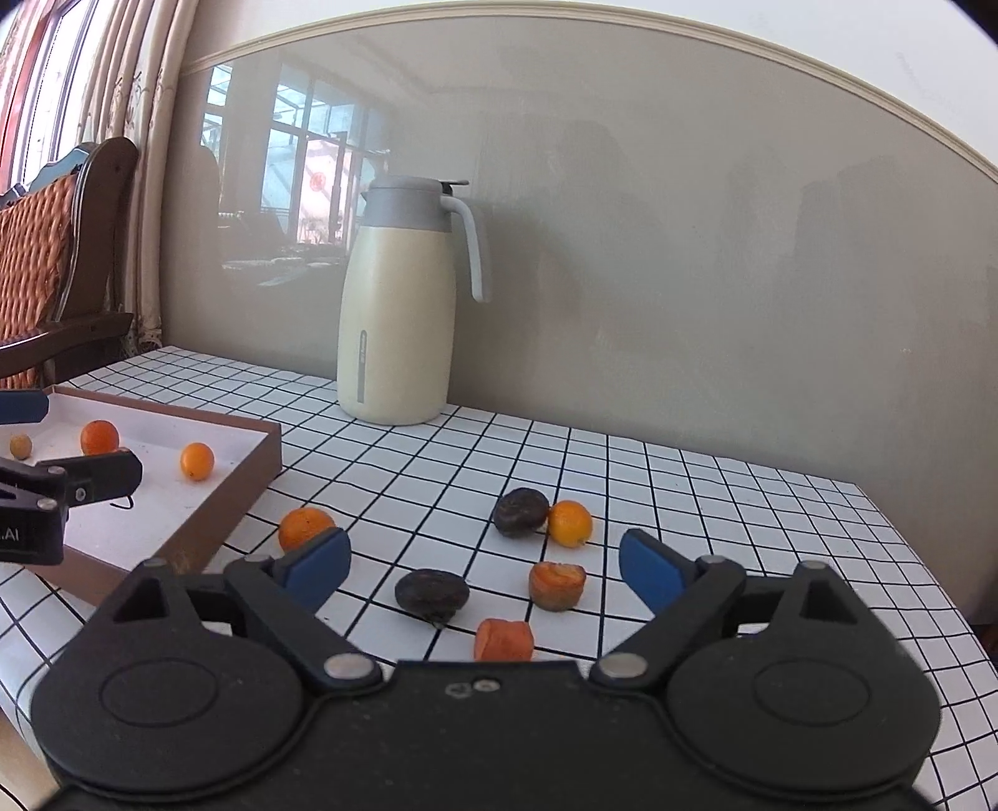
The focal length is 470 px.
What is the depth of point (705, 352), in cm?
53.5
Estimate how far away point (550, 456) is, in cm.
49.3
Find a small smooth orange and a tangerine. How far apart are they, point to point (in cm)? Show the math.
Small smooth orange: at (569, 522), depth ~ 33.3 cm
Tangerine: at (195, 457), depth ~ 33.8 cm
Offset across the image ~ 31.1 cm
Depth offset = 33.8 - 33.3 = 0.5 cm
Total distance = sqrt(offset across the image**2 + depth offset**2) = sqrt(31.1**2 + 0.5**2) = 31.1 cm
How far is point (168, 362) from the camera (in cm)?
62.1
